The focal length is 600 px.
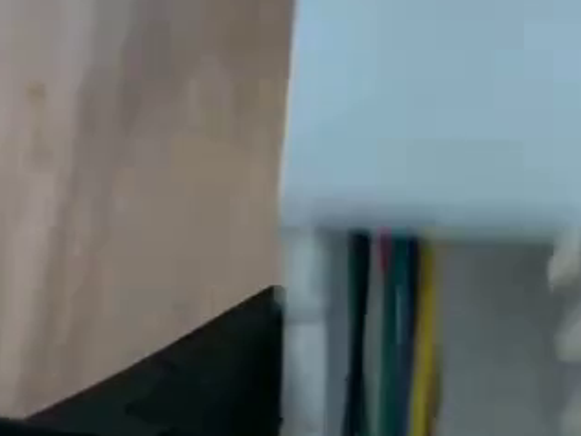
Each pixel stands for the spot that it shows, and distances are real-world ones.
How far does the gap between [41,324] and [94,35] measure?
7.3cm

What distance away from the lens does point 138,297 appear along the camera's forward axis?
14.0cm

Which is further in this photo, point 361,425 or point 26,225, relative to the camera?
point 26,225

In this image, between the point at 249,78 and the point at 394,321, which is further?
the point at 249,78

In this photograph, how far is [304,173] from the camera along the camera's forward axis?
0.270ft

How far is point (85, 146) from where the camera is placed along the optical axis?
5.93 inches

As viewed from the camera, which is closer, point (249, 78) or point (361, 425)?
point (361, 425)

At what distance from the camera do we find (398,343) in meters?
0.10

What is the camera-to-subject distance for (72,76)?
156 millimetres

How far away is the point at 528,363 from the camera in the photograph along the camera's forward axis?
0.442 feet

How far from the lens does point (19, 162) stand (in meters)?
0.15

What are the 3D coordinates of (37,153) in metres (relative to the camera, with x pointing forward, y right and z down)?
(0.150, -0.058, -0.015)

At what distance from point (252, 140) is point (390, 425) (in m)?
0.08

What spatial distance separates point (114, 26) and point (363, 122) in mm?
101

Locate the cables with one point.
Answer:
(396, 389)

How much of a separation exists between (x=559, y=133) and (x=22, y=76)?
0.422ft

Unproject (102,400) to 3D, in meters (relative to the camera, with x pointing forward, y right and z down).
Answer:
(0.068, -0.020, 0.019)

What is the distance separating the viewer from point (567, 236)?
0.08 meters
